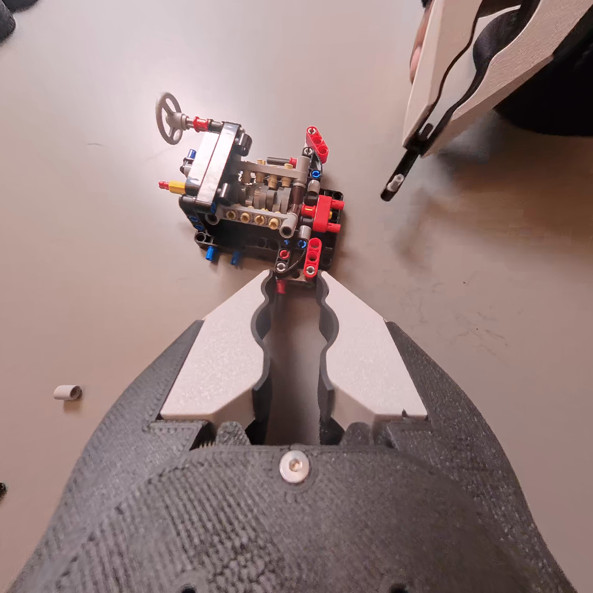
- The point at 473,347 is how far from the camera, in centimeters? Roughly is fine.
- 16 cm
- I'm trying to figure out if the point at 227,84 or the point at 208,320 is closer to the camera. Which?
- The point at 208,320
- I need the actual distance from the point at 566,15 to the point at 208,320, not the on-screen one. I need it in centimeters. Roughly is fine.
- 21 cm
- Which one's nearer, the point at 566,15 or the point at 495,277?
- The point at 566,15
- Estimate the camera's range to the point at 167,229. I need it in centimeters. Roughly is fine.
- 17 cm
